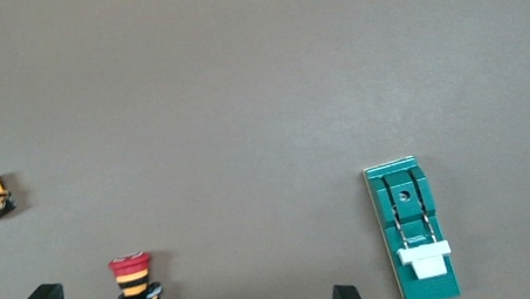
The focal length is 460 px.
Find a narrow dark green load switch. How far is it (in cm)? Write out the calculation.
Location: (418, 250)
Opposite edges: (386, 242), (439, 226)
Size in the image = sqrt((439 - 386)**2 + (242 - 226)**2) = 55 px
Physical size ~ 4.5 cm
Depth = focal length * physical size / size in the image = 460 * 4.5 / 55 = 37.6 cm
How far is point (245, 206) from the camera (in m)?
0.432
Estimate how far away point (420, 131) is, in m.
0.409
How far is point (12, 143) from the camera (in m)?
0.483
